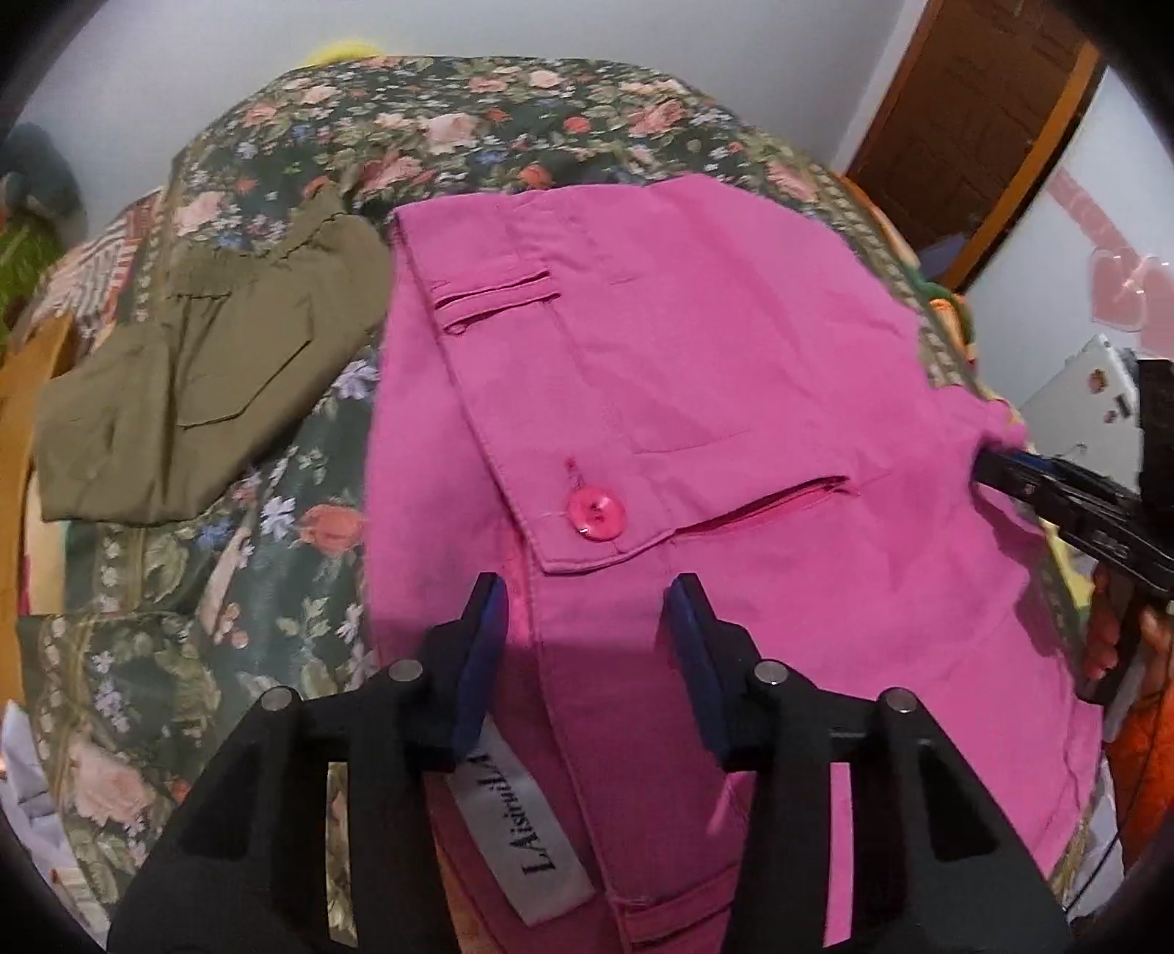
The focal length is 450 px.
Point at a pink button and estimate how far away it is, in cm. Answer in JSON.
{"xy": [595, 514], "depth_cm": 12.2}
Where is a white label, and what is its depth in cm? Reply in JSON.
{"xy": [525, 845], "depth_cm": 7.2}
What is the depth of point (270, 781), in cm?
4.3
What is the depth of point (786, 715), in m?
0.063
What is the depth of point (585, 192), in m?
0.191
